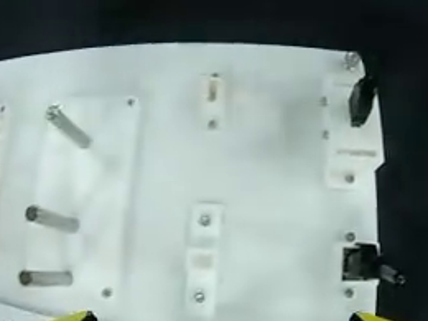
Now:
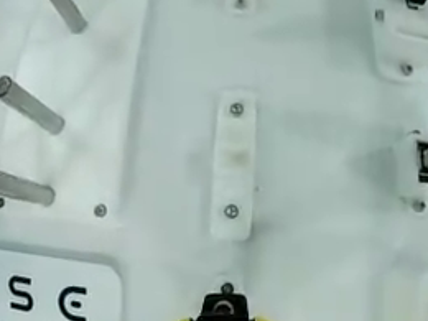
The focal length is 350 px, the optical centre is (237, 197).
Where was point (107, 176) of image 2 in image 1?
[111, 268]
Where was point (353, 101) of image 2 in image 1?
[300, 209]
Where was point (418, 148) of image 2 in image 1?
[344, 254]
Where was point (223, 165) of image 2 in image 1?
[194, 264]
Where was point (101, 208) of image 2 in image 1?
[107, 290]
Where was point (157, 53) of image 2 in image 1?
[147, 168]
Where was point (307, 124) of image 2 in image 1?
[261, 230]
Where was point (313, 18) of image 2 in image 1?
[273, 135]
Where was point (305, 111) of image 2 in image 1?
[260, 219]
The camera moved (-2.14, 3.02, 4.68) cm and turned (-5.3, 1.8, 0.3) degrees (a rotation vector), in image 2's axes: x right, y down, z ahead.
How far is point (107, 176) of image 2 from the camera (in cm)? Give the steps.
In image 1: (111, 268)
Lens distortion: too large to triangulate
Estimated depth ≈ 13.1 cm
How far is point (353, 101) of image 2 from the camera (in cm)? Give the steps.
In image 1: (300, 209)
Lens distortion: too large to triangulate
Estimated depth ≈ 14.0 cm
